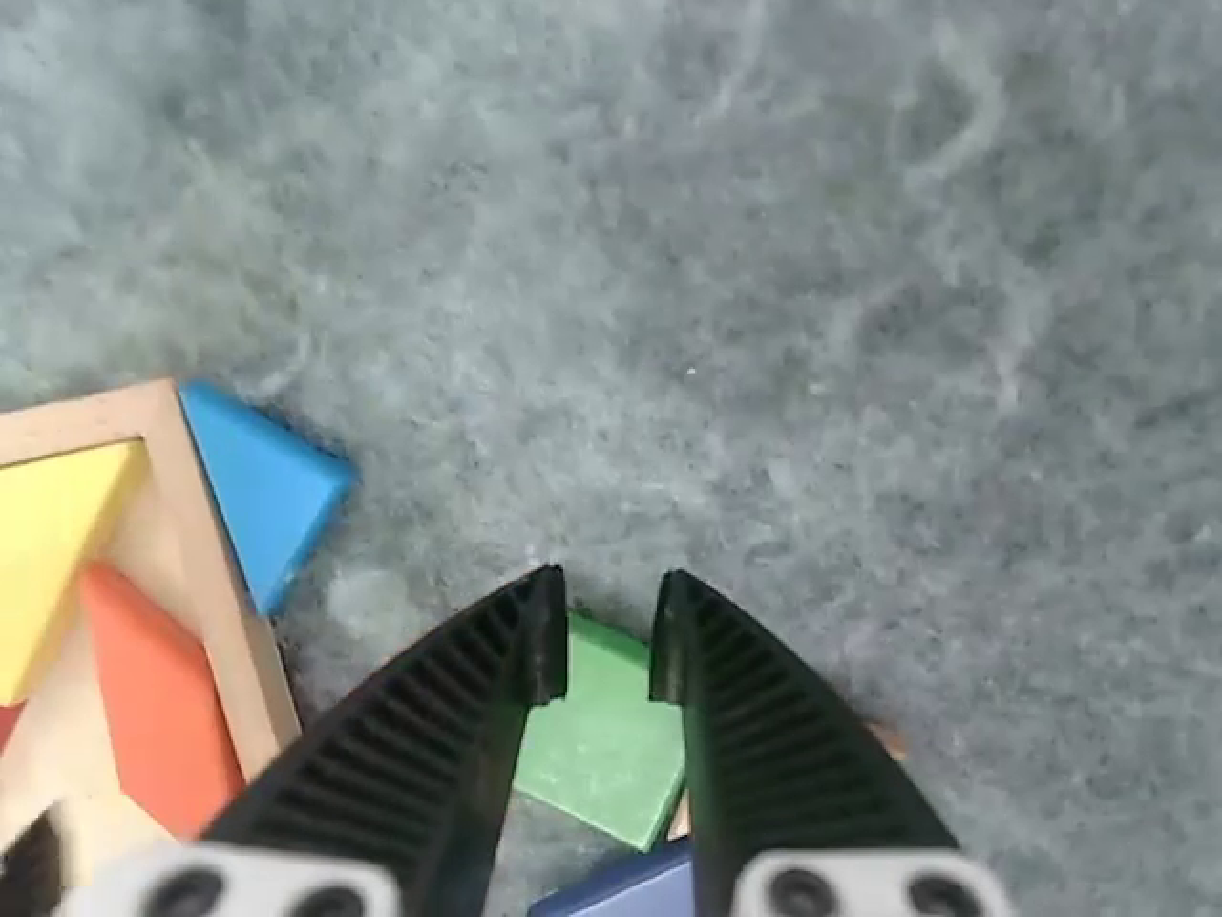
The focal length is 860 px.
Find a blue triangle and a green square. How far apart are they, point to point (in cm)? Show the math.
Blue triangle: pixel (277, 488), depth ~ 16.6 cm
Green square: pixel (600, 755), depth ~ 16.5 cm
Offset in the image plane ~ 8.0 cm
Depth offset = 16.6 - 16.5 = 0.1 cm
Straight-line distance = sqrt(offset in the image plane**2 + depth offset**2) = sqrt(8.0**2 + 0.1**2) = 8.0 cm
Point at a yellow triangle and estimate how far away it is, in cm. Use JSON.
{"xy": [62, 505], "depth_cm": 17.4}
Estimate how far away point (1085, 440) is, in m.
0.148
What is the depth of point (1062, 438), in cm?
14.8
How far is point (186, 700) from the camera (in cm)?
17.7
